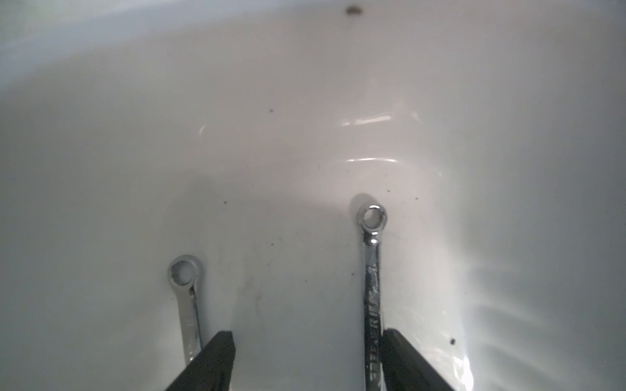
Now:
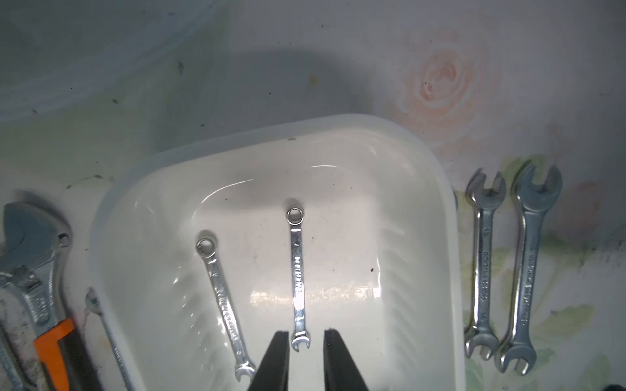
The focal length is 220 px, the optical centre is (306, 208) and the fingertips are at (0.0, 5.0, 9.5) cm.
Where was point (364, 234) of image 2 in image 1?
[440, 274]
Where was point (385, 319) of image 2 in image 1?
out of view
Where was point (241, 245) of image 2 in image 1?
[238, 276]
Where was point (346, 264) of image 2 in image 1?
[408, 326]
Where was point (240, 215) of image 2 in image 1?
[242, 229]
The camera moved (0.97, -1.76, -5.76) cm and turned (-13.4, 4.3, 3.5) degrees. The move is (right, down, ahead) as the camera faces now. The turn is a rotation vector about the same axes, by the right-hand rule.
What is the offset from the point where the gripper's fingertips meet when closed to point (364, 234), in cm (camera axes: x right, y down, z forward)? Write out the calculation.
Match in image 1: (440, 274)
Lens distortion: small
With the camera's turn undone = (440, 274) rotated by (13.4, -4.3, -3.5) degrees = (416, 212)
Parallax in x = 416 - 364 = 52 px
Pixels from centre = 416 - 306 = 110 px
Depth = (focal length * move right - pixels from centre * move ahead) / parallax = (220 * 0.97 - 110 * (-5.76)) / 52 = (213.4 - (-633.6)) / 52 = 847 / 52 = 16.3 cm
Right of the camera: about 4.4 cm
Down from the camera: about 1.8 cm
From the fingertips = (right, down, depth) - fingertips = (4.4, 1.8, 16.3) - (0.0, 5.0, 9.5) = (4.4, -3.2, 6.8) cm
Between the fingers? no
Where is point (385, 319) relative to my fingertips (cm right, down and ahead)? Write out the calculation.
Match in image 1: out of view, so can't triangulate
Depth by eye: about 18.0 cm
Right of the camera: about 6.5 cm
Down from the camera: about 8.5 cm
From the fingertips = (right, down, depth) - fingertips = (6.5, 8.5, 18.0) - (0.0, 5.0, 9.5) = (6.5, 3.5, 8.5) cm
Between the fingers? no
